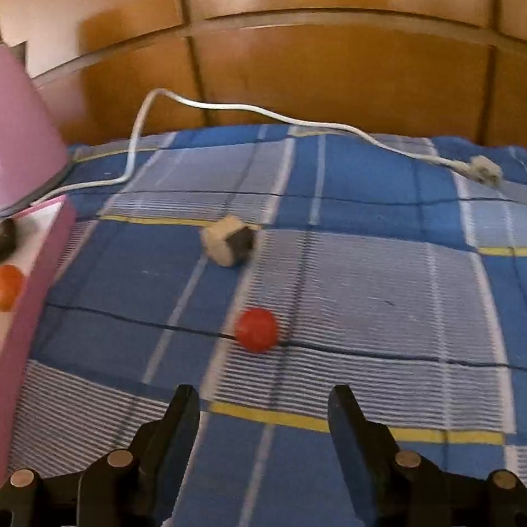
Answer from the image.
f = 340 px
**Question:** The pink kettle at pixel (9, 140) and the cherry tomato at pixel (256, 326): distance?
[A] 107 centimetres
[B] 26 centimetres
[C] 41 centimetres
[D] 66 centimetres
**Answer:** [C] 41 centimetres

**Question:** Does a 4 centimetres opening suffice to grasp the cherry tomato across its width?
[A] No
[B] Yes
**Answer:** [B] Yes

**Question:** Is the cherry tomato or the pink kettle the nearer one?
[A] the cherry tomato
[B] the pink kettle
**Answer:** [A] the cherry tomato

